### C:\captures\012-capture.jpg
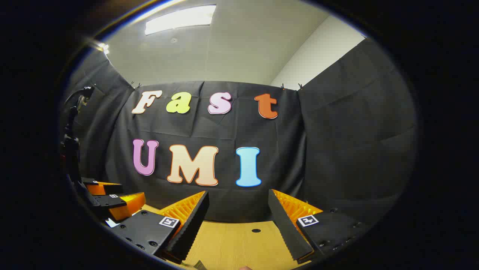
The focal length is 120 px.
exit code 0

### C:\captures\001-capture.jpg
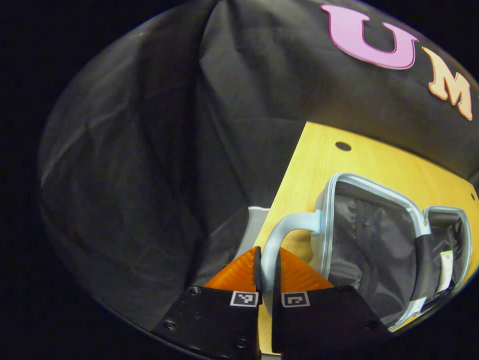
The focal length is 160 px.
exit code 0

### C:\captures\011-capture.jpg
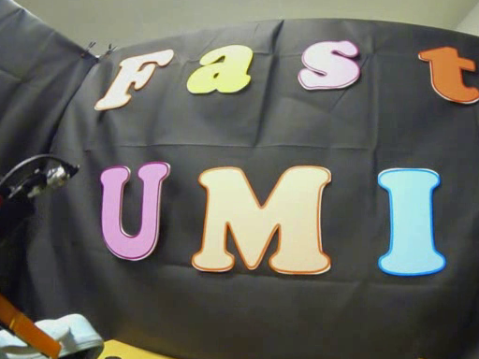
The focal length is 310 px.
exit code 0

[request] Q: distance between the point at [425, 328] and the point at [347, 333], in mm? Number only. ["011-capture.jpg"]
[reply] 202
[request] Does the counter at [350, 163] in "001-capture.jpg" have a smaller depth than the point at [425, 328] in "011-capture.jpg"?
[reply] Yes.
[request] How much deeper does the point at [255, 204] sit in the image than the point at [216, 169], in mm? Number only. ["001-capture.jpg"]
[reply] 310
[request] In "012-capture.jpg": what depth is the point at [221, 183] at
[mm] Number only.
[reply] 736
